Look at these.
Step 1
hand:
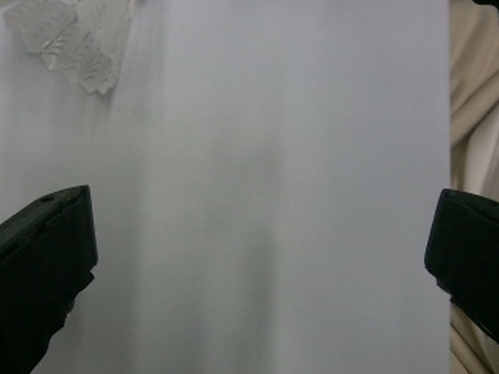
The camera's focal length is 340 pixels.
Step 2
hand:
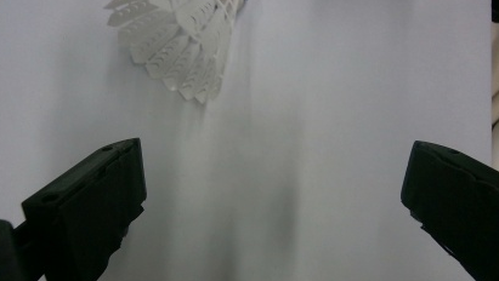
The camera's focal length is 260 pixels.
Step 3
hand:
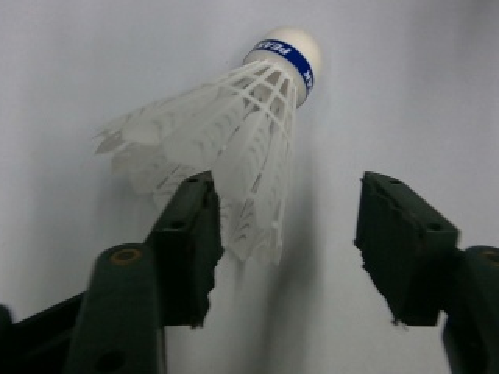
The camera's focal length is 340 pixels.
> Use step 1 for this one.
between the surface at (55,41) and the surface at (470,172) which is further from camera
surface at (470,172)
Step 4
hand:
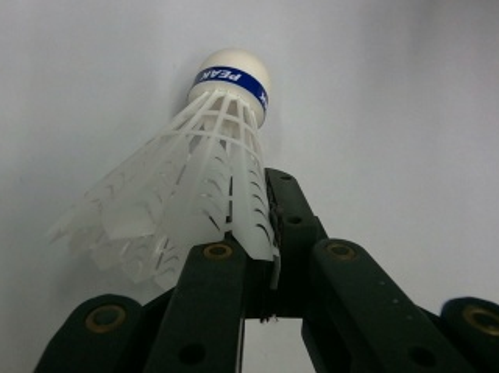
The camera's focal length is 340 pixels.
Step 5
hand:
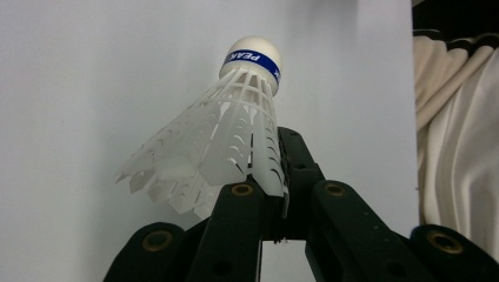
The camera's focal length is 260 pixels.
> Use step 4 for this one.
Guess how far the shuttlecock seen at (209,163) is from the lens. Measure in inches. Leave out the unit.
3.6
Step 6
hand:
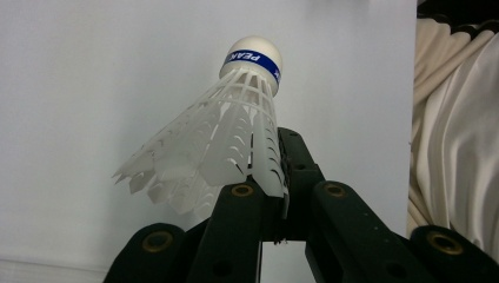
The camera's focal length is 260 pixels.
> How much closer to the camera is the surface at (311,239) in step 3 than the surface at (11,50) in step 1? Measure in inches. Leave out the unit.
1.4
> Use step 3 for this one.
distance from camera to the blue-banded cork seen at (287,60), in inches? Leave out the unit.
4.3
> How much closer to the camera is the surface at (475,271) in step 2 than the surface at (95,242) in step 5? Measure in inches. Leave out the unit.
5.8
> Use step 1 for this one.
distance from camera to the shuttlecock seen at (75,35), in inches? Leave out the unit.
6.9
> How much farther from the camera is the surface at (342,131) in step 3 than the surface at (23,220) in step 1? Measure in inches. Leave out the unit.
2.7
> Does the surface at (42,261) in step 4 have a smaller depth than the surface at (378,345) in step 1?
Yes
